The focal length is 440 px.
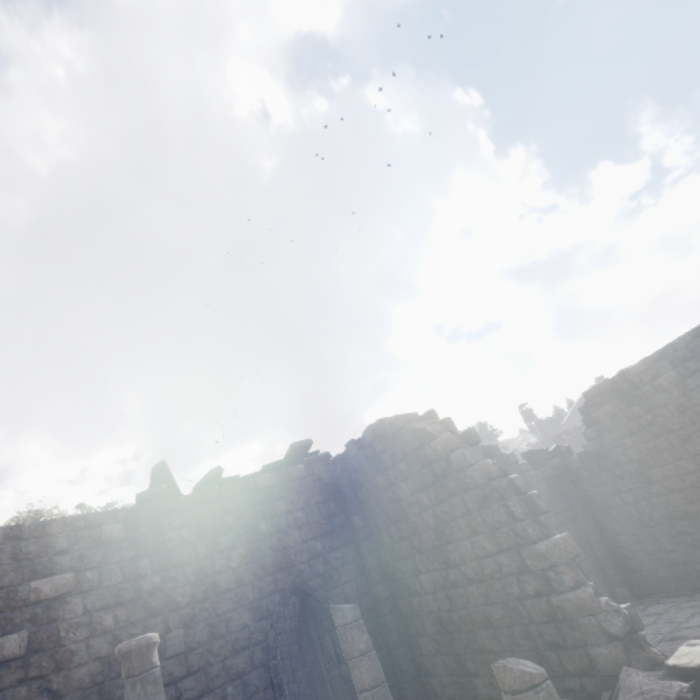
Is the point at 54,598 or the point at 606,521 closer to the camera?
the point at 54,598

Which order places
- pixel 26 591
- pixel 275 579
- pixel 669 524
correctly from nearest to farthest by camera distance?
pixel 26 591 → pixel 275 579 → pixel 669 524

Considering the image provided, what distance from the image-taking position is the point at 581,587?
24.2 ft

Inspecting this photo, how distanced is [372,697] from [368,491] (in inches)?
203

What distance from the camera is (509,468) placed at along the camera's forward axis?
53.7 feet

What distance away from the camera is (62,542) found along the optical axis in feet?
27.5

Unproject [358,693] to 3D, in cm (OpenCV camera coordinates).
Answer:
(13, 586, 699)

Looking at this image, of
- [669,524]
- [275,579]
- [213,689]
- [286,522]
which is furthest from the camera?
[669,524]

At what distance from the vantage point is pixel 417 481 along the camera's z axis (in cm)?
1008

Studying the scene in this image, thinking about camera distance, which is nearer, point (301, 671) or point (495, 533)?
point (495, 533)

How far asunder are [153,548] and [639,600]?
50.1ft

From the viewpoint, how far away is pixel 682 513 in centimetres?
1422

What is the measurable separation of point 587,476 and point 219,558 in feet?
45.0

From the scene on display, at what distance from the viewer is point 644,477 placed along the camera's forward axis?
1513 cm

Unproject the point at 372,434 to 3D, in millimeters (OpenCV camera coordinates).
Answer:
(542, 2290, 11264)

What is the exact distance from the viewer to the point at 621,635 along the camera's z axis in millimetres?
6713

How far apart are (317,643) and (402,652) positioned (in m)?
2.10

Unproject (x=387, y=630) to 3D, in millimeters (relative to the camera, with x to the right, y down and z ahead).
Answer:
(900, 7032, 10396)

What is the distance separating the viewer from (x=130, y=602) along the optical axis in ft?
27.5

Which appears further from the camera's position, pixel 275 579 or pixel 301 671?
pixel 301 671

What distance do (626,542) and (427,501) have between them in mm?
10183

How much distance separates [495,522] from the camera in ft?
27.4

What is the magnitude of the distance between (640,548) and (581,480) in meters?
2.73
